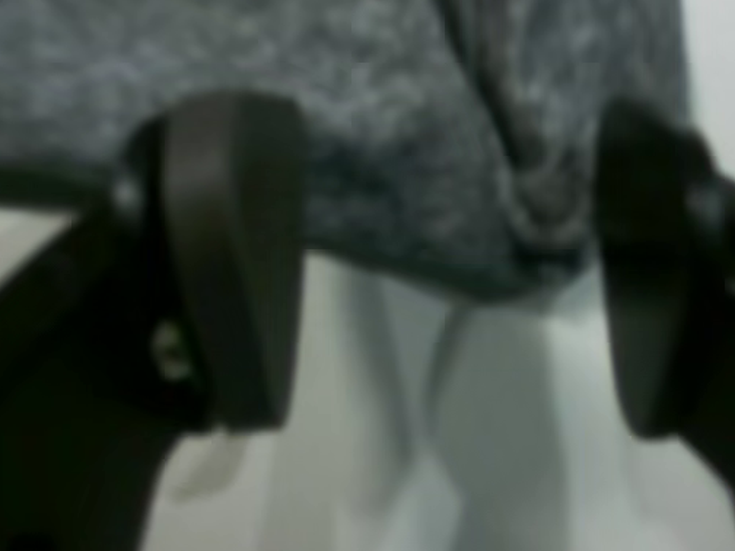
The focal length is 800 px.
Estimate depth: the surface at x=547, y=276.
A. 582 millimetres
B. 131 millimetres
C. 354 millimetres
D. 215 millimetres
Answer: B. 131 millimetres
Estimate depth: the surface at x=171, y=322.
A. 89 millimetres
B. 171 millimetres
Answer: A. 89 millimetres
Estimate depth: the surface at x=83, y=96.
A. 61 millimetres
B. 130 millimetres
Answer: B. 130 millimetres
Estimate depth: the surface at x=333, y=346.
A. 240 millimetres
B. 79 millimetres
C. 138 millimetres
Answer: C. 138 millimetres
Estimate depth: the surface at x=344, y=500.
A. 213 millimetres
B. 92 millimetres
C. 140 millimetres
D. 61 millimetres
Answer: C. 140 millimetres
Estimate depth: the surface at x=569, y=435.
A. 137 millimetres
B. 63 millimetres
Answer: A. 137 millimetres
